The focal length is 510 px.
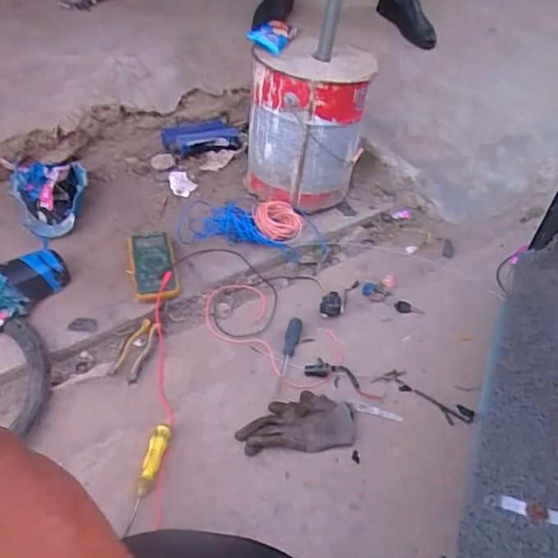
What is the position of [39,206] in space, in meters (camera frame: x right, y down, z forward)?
(-0.580, -0.174, 1.244)

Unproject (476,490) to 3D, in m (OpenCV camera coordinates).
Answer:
(0.187, 0.201, 0.488)

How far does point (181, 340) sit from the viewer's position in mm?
1082

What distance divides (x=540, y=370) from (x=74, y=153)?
132.1 cm

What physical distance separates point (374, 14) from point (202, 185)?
4.153 feet

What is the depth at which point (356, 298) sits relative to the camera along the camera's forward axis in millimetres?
1170

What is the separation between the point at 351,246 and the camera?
51.90 inches

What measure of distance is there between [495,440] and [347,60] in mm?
986

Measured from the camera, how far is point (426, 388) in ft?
3.19

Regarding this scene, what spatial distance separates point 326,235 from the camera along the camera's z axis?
4.455ft

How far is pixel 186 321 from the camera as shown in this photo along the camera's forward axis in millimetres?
1131

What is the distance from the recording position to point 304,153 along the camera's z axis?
1.25 metres

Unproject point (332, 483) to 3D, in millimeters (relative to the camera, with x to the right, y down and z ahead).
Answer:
(86, 330, 832)

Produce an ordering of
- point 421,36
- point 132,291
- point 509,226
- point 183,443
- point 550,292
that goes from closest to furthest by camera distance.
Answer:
1. point 550,292
2. point 183,443
3. point 132,291
4. point 509,226
5. point 421,36

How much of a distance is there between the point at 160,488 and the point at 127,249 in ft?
1.98

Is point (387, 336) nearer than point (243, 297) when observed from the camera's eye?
Yes

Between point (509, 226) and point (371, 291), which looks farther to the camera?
point (509, 226)

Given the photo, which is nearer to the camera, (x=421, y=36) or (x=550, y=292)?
(x=550, y=292)

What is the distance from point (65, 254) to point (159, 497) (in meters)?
0.69

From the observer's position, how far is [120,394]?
0.95 m

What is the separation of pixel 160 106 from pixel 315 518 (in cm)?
129.3

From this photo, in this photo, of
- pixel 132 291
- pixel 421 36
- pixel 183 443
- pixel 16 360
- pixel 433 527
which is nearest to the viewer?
pixel 433 527

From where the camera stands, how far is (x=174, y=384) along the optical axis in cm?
99.6
